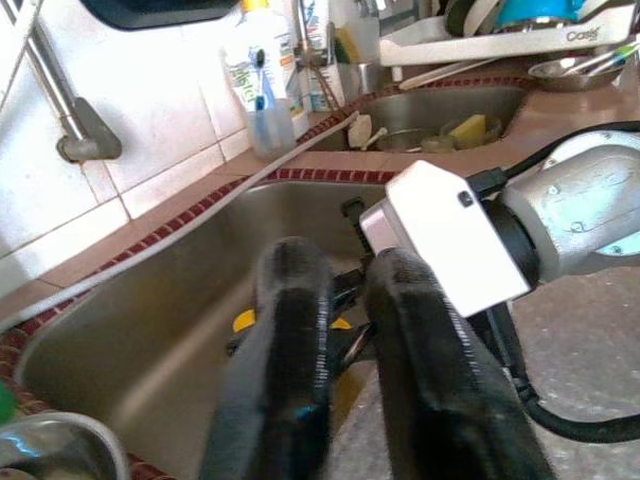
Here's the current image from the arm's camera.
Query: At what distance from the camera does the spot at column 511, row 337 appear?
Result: It's 153 mm away.
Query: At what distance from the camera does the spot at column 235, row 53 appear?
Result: It's 550 mm away.
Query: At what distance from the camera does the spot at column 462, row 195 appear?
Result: It's 141 mm away.
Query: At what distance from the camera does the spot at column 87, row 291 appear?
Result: It's 430 mm away.
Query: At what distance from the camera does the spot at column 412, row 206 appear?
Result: It's 137 mm away.
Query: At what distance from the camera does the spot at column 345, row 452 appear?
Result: It's 202 mm away.
